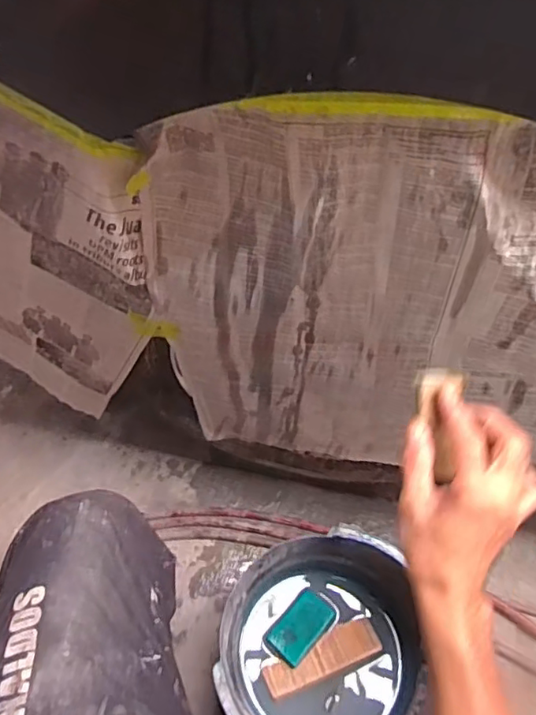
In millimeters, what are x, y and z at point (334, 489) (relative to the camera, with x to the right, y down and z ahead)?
(117, 232, 1009)

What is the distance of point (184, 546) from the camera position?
93.0cm

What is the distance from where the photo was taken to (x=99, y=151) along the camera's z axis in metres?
0.473

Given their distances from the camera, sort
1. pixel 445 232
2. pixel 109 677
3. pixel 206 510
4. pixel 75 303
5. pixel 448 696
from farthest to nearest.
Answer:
1. pixel 206 510
2. pixel 75 303
3. pixel 109 677
4. pixel 445 232
5. pixel 448 696

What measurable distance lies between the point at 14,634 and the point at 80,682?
3.41 inches

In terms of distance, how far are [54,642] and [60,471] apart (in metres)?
0.458

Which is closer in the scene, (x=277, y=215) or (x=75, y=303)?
(x=277, y=215)

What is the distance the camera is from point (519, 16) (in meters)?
0.331

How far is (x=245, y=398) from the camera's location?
776 millimetres

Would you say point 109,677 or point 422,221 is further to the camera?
point 109,677

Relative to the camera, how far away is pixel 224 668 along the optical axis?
653 mm

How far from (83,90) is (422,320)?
1.239 ft

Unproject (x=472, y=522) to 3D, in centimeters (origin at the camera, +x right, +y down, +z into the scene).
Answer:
(15.2, 12.3, 42.7)

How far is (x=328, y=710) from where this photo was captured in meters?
0.733

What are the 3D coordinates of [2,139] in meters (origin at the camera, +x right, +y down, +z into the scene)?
(-0.226, -0.185, 0.489)

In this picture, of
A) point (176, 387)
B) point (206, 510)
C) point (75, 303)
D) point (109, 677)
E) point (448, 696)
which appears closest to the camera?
point (448, 696)

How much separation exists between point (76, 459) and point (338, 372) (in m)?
0.550

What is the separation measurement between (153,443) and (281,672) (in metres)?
0.440

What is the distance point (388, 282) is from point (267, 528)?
0.541 m

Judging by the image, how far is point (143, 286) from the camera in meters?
0.608

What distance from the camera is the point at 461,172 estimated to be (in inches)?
16.42

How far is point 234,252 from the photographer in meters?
0.544

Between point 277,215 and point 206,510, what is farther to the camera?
point 206,510
